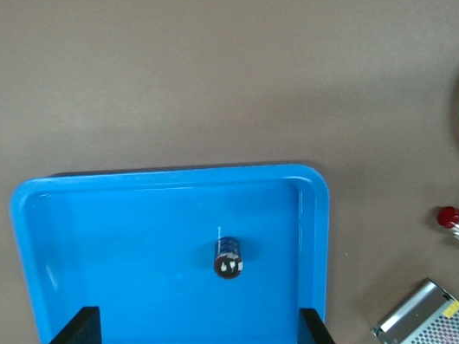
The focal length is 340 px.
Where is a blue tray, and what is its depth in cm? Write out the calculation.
Location: (119, 243)
Edges: (27, 282), (325, 271)
Size in the image = √((325 - 27)² + (282 - 271)²) = 298 px
Real size ≈ 33.2 cm
Distance = focal length × real size / size in the image = 340 × 33.2 / 298 = 37.9 cm
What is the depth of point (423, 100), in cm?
34.5
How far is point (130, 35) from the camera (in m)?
0.329
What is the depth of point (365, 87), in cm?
34.1
